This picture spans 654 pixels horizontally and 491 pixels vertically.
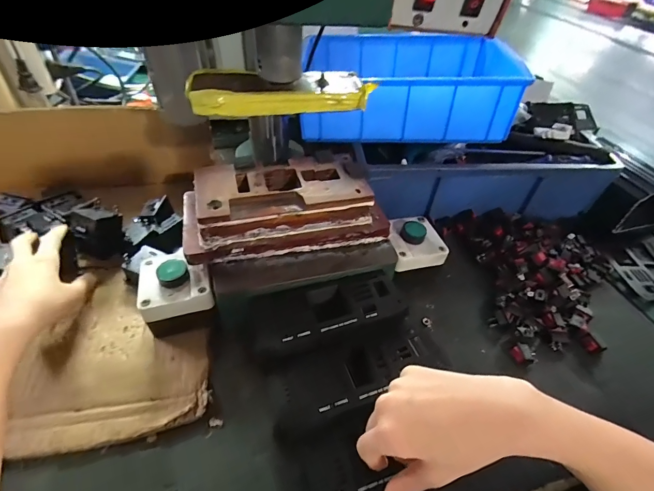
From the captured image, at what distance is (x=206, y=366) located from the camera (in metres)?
0.345

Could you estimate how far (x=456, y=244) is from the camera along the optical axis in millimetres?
480

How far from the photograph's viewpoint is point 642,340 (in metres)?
0.395

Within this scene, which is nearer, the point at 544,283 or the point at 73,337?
the point at 73,337

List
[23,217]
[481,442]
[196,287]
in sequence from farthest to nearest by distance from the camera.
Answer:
[23,217] > [196,287] > [481,442]

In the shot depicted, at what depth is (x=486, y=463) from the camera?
0.233 meters

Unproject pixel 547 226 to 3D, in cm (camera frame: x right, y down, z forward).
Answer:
(29.9, -2.6, 47.9)

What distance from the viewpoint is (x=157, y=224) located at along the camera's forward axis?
431mm

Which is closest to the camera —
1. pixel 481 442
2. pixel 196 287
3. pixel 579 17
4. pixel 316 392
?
pixel 481 442

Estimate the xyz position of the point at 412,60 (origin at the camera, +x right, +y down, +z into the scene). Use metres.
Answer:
(0.136, -0.294, 0.563)

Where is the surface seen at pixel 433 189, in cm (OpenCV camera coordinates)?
(14.3, -7.5, 47.7)

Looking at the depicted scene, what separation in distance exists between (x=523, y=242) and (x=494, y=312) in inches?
4.71

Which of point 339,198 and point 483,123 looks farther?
point 483,123

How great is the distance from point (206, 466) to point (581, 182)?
55.1 centimetres

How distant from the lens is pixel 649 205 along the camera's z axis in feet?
1.622

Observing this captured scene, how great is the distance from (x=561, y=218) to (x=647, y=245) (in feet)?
0.442

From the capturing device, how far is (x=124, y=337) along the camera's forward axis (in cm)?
35.7

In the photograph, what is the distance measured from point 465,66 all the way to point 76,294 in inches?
24.12

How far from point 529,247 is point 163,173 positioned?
0.514 metres

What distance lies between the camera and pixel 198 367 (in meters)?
0.343

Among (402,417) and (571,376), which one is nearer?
(402,417)

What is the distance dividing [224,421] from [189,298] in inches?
4.58

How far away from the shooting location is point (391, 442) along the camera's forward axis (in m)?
0.240
